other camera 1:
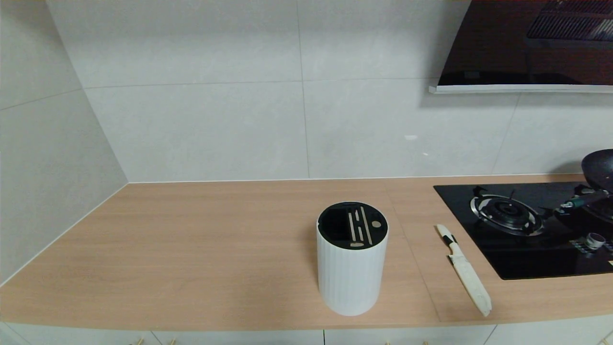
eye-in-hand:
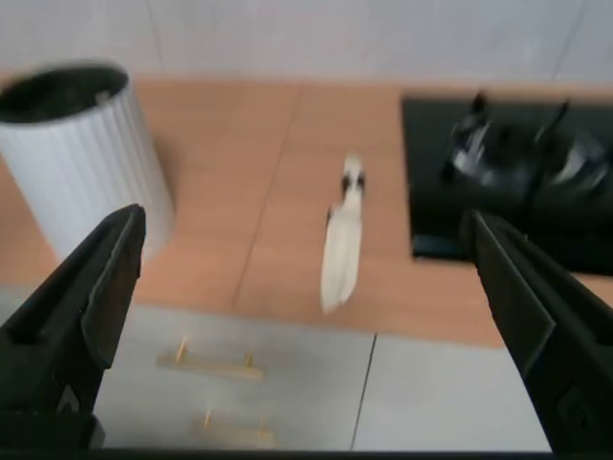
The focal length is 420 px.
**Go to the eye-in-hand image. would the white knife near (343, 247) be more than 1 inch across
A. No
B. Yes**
B.

